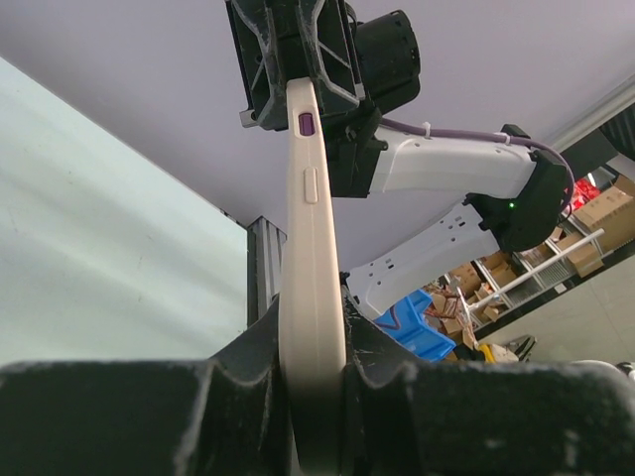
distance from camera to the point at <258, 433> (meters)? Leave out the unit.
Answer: 0.046
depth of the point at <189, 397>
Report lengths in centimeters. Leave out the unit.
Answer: 3.3
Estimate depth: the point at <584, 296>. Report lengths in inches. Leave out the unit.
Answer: 152.0
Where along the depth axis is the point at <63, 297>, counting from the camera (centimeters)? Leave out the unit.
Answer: 36.7
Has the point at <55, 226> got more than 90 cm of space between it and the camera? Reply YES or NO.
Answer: NO
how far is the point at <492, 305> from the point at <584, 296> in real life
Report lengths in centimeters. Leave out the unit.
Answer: 88.6
